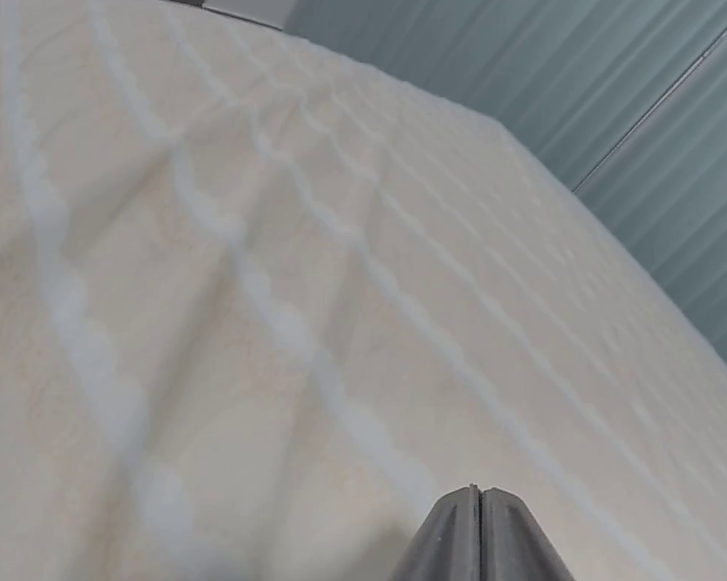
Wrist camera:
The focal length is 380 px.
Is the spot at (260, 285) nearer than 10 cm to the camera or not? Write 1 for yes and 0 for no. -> 0
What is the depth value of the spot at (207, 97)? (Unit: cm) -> 26.3 cm
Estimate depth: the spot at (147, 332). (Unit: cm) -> 13.4 cm
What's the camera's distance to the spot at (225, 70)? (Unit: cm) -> 30.9 cm
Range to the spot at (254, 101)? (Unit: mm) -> 295 mm
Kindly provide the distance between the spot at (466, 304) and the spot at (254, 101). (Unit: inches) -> 9.0 in
